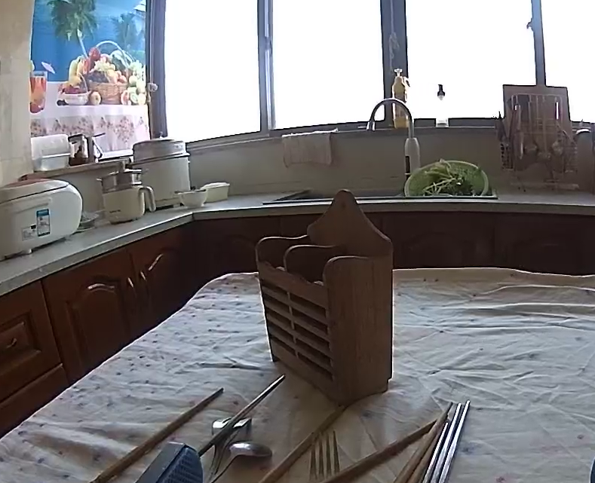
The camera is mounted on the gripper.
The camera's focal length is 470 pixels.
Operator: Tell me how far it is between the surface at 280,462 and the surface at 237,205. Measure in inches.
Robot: Roughly 58.4in.
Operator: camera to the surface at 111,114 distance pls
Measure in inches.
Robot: Roughly 86.1in.
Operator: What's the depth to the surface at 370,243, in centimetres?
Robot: Roughly 42.1cm.
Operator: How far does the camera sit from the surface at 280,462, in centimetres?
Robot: Roughly 32.3cm.
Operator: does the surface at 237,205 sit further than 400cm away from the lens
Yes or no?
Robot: No.
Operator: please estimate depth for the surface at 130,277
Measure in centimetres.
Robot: Roughly 140.1cm.
